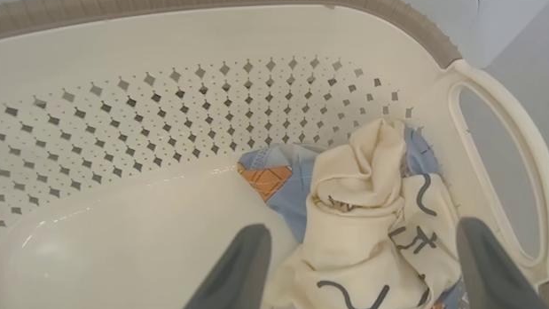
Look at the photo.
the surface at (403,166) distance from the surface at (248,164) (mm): 120
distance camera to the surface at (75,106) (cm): 25
